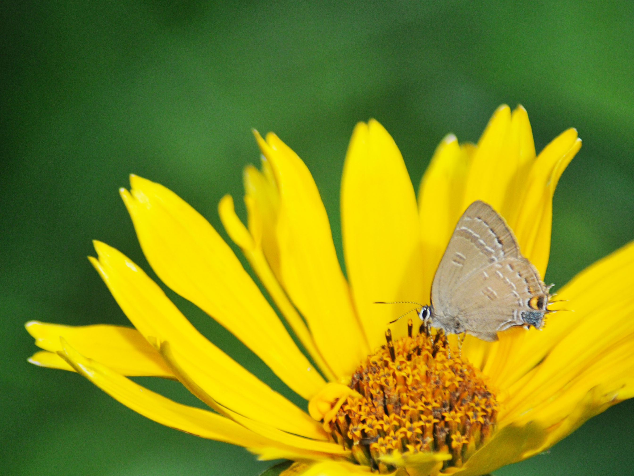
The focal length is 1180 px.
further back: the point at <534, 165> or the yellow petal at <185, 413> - the point at <534, 165>
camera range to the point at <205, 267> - 16 cm
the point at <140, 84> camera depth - 19 cm
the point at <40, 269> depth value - 18 cm
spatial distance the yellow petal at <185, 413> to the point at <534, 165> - 6 cm
